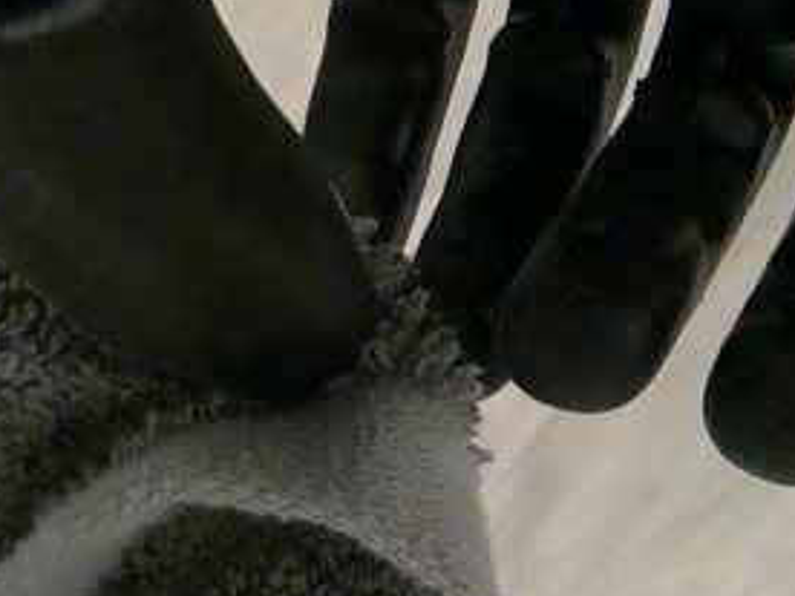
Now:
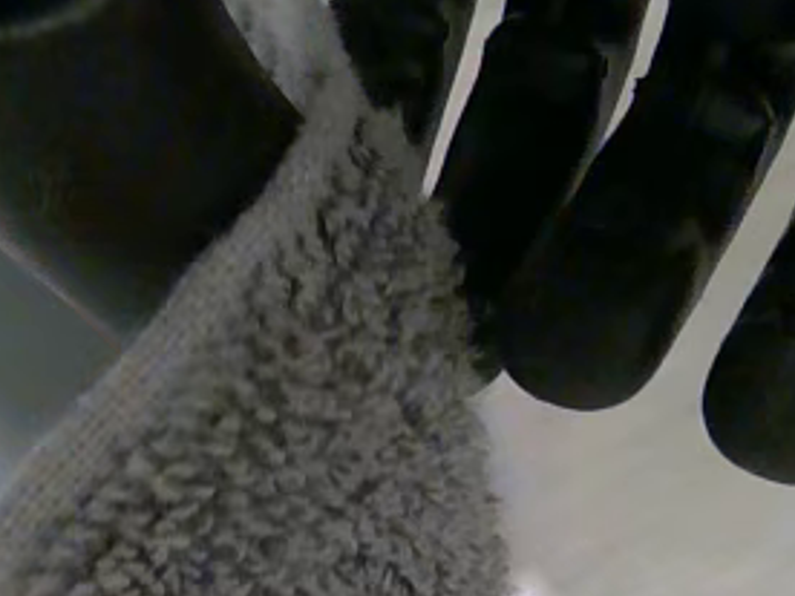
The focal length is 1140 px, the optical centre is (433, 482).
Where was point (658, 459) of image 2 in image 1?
[615, 546]
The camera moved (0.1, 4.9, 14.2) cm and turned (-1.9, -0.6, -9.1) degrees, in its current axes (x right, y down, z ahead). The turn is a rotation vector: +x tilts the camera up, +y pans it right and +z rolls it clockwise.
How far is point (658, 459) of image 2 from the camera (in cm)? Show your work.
In image 1: (615, 546)
Lens distortion: small
Corrected for the turn = (615, 546) rotated by (1.9, 0.6, 9.1) degrees = (617, 537)
Parallax in y = 537 - 459 = 78 px
Pixels from centre = 537 - 482 = 55 px
Depth = (focal length * move down - pixels from centre * move ahead) / parallax = (1140 * 4.9 - 55 * 14.2) / 78 = (5586 - 781) / 78 = 4805 / 78 = 61.6 cm
